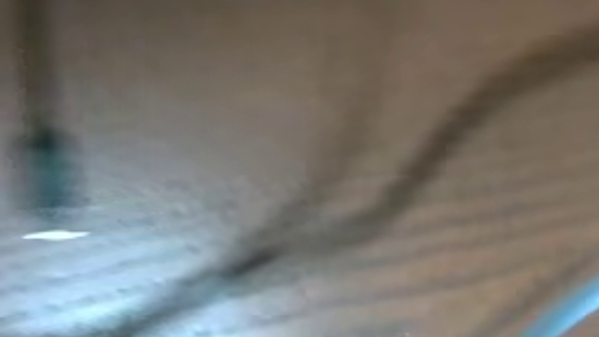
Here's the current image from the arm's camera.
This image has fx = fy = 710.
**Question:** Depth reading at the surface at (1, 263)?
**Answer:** 19.4 cm.

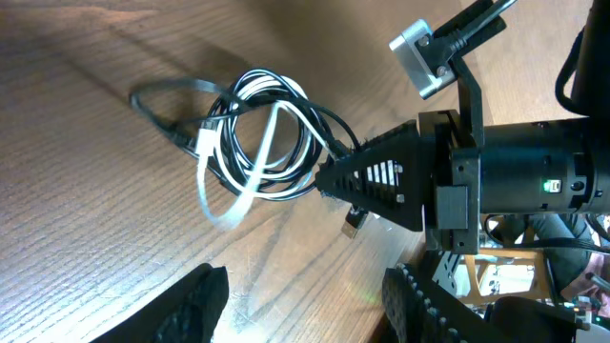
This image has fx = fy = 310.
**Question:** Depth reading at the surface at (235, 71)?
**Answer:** 26.1 cm.

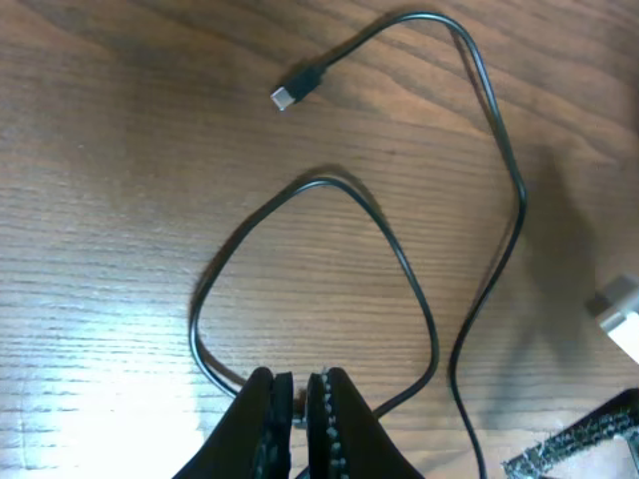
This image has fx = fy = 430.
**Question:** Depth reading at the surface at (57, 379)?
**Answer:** 16.8 cm.

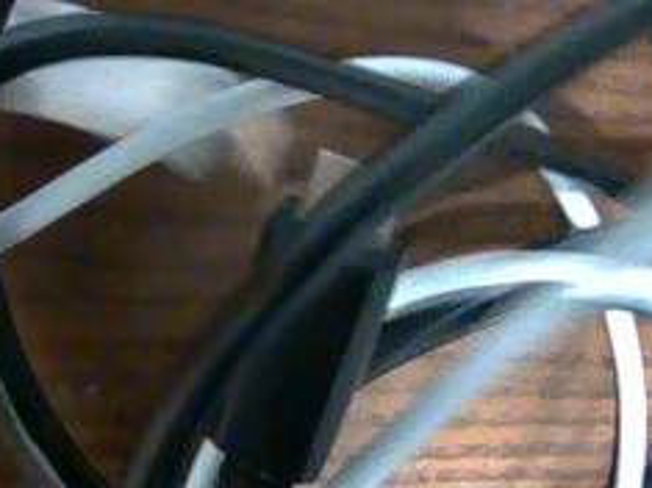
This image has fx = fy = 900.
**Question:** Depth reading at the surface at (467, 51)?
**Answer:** 9.8 cm.

